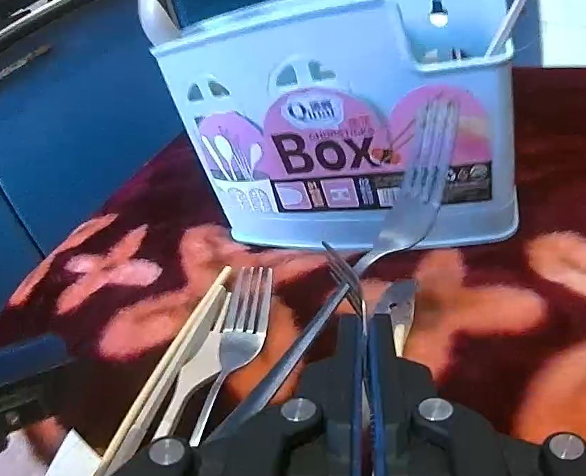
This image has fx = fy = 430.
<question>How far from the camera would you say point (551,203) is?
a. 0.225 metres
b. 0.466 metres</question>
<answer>a. 0.225 metres</answer>
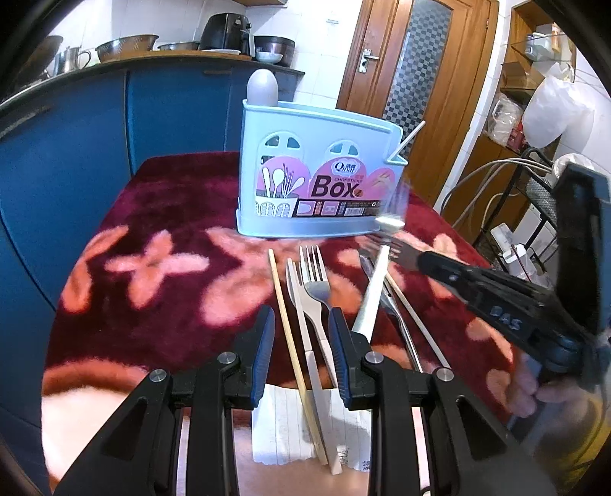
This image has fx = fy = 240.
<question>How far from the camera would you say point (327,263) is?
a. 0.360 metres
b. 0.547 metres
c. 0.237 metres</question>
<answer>c. 0.237 metres</answer>
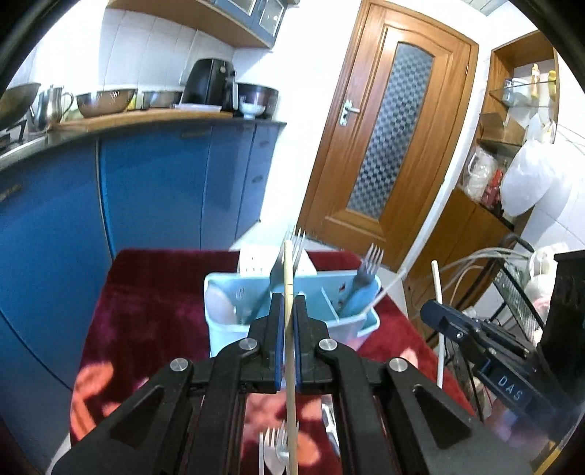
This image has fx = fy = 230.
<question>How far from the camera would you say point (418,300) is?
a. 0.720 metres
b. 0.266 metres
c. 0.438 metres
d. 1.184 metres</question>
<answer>d. 1.184 metres</answer>
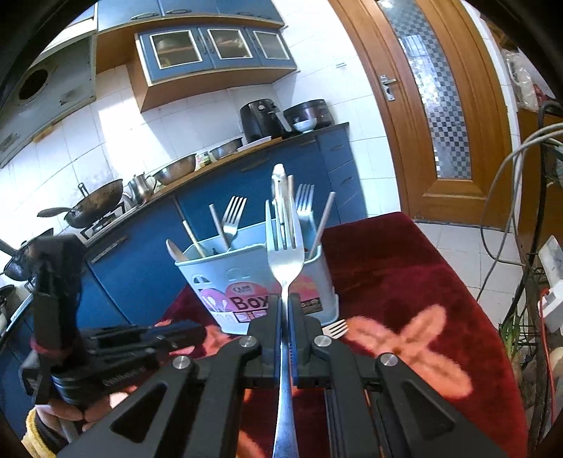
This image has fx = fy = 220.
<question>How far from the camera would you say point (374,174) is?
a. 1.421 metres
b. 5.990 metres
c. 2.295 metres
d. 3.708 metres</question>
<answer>a. 1.421 metres</answer>
